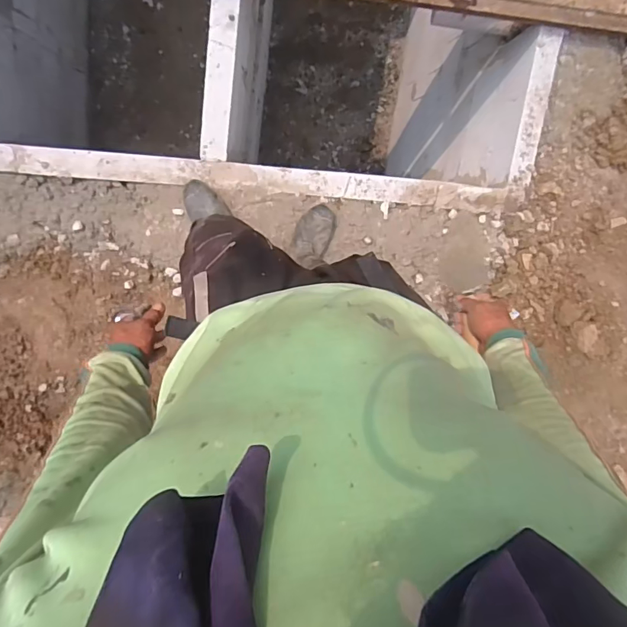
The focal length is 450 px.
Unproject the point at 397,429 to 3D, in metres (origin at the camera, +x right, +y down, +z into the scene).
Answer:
(0.045, 0.061, 0.246)

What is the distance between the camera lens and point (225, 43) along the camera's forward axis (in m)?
1.149

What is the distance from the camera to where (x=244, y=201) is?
4.173ft

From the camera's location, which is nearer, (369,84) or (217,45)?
(217,45)

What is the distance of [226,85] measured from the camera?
3.867ft

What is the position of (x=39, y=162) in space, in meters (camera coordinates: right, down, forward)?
(-0.737, -0.409, 1.186)

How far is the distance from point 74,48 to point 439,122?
1841 millimetres

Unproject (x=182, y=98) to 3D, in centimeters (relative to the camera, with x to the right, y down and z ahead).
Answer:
(-75.1, -123.8, 248.7)

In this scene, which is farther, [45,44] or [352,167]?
[352,167]

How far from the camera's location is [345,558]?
183 millimetres

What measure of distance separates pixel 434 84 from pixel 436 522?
6.943 ft

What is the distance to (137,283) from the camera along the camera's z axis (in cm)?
130.8

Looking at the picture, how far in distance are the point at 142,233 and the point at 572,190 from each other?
1.271m

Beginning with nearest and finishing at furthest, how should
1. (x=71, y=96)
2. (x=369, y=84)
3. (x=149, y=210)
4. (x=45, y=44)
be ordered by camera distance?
(x=149, y=210), (x=45, y=44), (x=71, y=96), (x=369, y=84)

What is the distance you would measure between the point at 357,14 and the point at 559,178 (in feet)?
5.535

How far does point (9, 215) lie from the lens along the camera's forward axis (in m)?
1.232

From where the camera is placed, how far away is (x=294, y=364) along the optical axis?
312 mm

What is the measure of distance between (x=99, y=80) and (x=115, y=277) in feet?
5.523

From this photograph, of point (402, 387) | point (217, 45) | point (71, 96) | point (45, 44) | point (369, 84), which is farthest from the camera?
point (369, 84)

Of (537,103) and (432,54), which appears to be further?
(432,54)

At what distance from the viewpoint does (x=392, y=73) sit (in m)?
2.482

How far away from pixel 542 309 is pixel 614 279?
218 millimetres

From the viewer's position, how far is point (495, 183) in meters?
1.380
